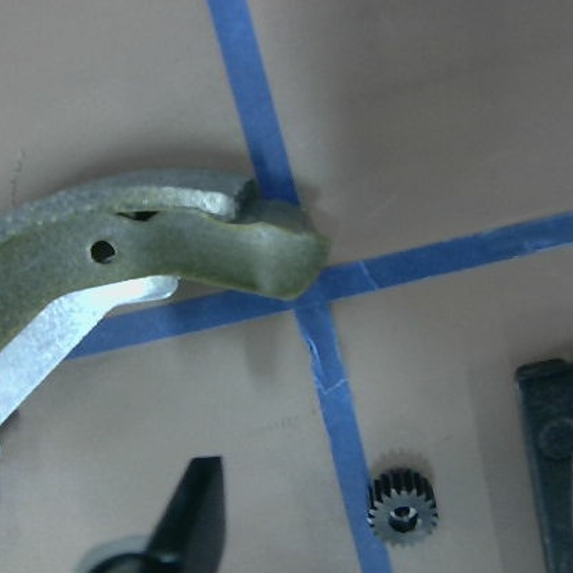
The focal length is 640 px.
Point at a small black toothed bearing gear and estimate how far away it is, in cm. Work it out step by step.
Position in the image: (402, 518)
Edges: (403, 468), (403, 543)
Span in pixels = 543 − 468 = 75 px
True span ≈ 2.2 cm
Depth = focal length × true span / span in pixels = 640 × 2.2 / 75 = 18.8 cm
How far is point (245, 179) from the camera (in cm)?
17.3
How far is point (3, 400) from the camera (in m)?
0.18
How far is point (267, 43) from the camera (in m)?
0.17
